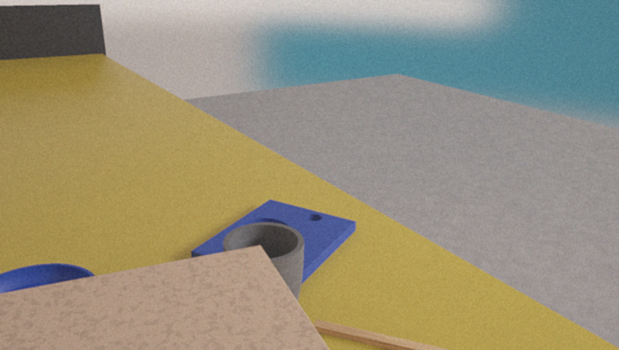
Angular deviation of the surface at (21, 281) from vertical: 28 deg
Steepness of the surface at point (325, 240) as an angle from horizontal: 0 deg
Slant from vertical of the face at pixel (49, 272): 18 deg
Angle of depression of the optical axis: 22 deg
